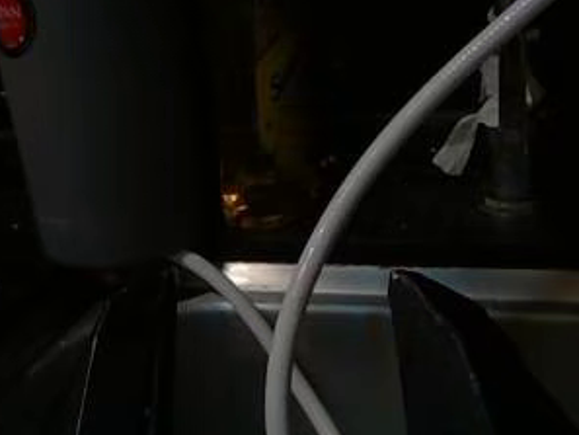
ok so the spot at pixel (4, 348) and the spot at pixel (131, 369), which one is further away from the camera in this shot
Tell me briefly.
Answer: That's the spot at pixel (4, 348).
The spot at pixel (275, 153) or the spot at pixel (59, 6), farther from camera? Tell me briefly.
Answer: I think the spot at pixel (275, 153).
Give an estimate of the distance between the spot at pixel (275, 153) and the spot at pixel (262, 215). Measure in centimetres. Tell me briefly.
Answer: Close to 4.3 cm.
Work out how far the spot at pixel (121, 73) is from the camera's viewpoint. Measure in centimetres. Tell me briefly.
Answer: It's about 43.4 cm away.
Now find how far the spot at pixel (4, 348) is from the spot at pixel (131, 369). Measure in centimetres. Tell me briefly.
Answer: 37.1 cm or so.
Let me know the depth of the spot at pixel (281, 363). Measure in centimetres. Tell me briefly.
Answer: Maybe 34.5 cm.
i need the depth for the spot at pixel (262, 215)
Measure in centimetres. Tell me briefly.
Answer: About 50.4 cm.
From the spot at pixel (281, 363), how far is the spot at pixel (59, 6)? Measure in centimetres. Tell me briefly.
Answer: I get 22.5 cm.
